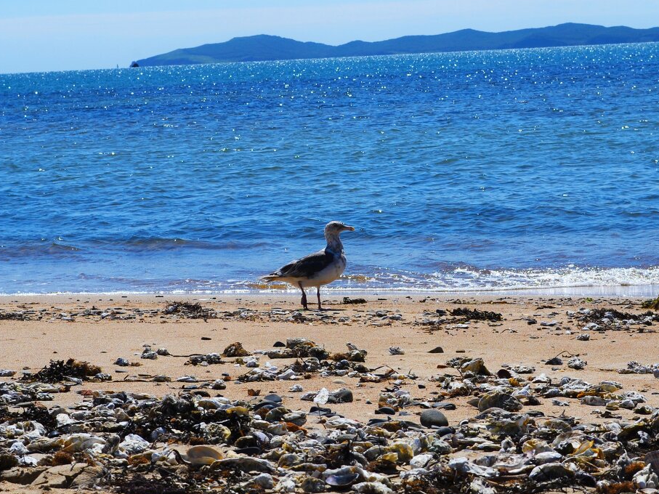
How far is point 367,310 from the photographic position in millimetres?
23916

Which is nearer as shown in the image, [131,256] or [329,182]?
[131,256]

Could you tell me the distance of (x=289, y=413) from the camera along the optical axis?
11.8 metres

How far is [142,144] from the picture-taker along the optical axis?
72.1 m

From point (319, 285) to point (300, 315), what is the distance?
7.35 ft

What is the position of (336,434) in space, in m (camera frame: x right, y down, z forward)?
(0.04, 1.10, 10.82)

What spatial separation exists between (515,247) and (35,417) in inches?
900

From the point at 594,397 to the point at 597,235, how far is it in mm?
22594

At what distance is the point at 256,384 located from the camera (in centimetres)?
1433

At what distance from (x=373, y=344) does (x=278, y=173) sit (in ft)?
118

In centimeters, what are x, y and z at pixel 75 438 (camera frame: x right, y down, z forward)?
(-146, 110, 1061)

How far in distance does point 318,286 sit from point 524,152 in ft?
112

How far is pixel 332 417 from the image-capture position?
11948mm

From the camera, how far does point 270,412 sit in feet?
38.3

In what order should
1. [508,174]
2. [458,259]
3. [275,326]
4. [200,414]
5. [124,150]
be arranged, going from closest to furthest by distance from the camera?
[200,414], [275,326], [458,259], [508,174], [124,150]

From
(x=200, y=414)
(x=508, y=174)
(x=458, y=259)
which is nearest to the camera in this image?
(x=200, y=414)

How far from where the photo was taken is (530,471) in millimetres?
9397

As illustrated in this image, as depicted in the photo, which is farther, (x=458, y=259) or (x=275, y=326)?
(x=458, y=259)

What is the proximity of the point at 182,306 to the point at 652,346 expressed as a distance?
26.1ft

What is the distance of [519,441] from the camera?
10.6 metres

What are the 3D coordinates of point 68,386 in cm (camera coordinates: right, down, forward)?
(-197, 106, 1393)

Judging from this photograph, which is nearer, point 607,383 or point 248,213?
point 607,383

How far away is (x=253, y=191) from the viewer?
48.3 m
